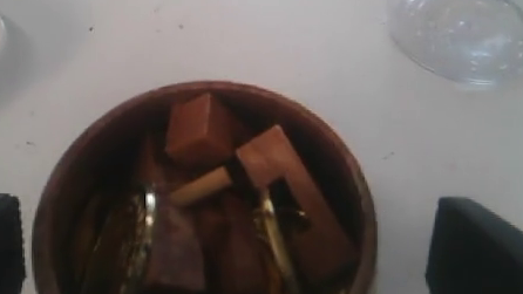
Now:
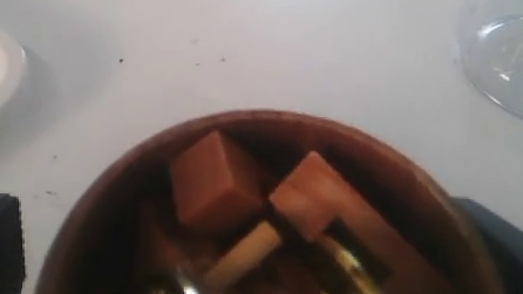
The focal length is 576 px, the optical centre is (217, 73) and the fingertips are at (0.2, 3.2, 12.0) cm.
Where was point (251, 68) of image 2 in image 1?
[207, 35]
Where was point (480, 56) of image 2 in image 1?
[403, 22]
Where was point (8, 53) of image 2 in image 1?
out of view
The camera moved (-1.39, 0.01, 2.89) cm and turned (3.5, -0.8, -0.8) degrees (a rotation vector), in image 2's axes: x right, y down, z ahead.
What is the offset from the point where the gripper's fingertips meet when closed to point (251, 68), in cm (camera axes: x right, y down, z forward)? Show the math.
Same point in image 1: (207, 35)
Lens distortion: small
With the camera's turn undone = (207, 35) rotated by (-3.5, 0.8, 0.8) degrees = (215, 70)
Disparity in x = 215 - 251 = -36 px
Pixels from centre = 215 - 217 = -2 px
Depth = (focal length * move right - pixels from centre * move ahead) / disparity = (576 * (-1.39) - (-2) * 2.89) / (-36) = (-800.64 - (-5.78)) / (-36) = -794.86 / (-36) = 22.1 cm
Right of the camera = (x - centre x) * depth / focal length = (251 - 217) * 22.1 / 576 = 1.3 cm
Down from the camera = (y - centre y) * depth / focal length = (68 - 73) * 22.1 / 576 = -0.2 cm
Offset = (right, down, depth) - fingertips = (1.3, -0.2, 22.1) - (0.2, 3.2, 12.0) = (1.1, -3.4, 10.1) cm
If I closed now, would that point be between the fingertips? no
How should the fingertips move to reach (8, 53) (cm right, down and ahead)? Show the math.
Same point in image 1: out of view, so can't triangulate
Depth by eye ~ 20.1 cm
Right of the camera = (x - centre x) * depth / focal length = (8 - 217) * 20.1 / 576 = -7.3 cm
Down from the camera = (y - centre y) * depth / focal length = (53 - 73) * 20.1 / 576 = -0.7 cm
Offset = (right, down, depth) - fingertips = (-7.3, -0.7, 20.1) - (0.2, 3.2, 12.0) = (-7.5, -3.9, 8.1) cm
If I closed now, would that point be between the fingertips? no
